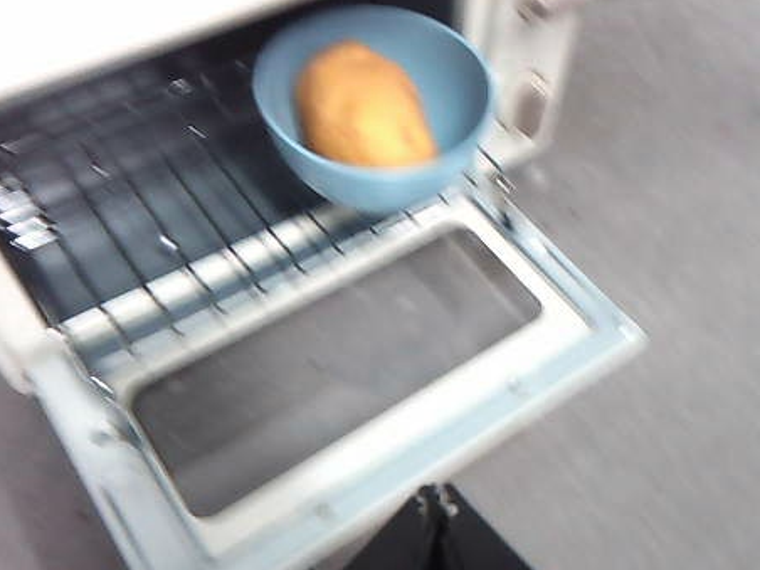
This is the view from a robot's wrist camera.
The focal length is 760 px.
Input: Width of the potato seen at 365,105 greater than 0.04 m? (yes/no)
Output: Yes
Input: For the log: distance between the potato seen at 365,105 and the lowered door seen at 389,441?
Output: 0.172 m
